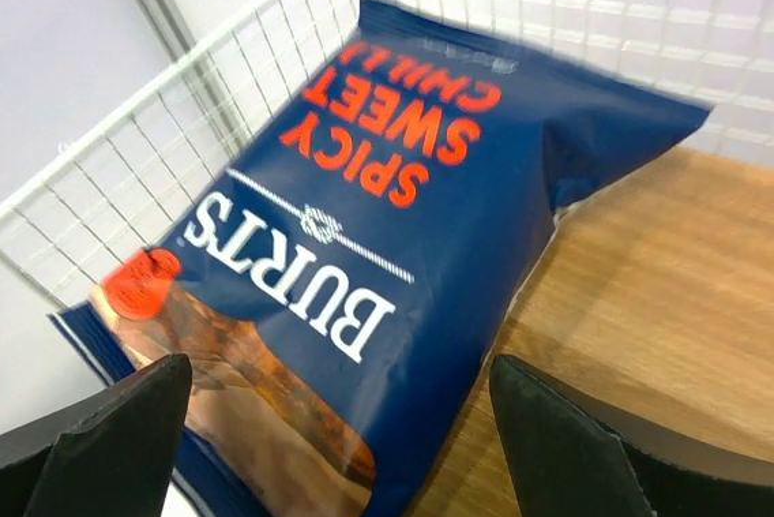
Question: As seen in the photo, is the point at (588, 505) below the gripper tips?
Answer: yes

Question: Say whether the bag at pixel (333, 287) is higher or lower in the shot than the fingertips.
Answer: higher

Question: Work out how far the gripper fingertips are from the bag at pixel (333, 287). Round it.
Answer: around 0.02 meters

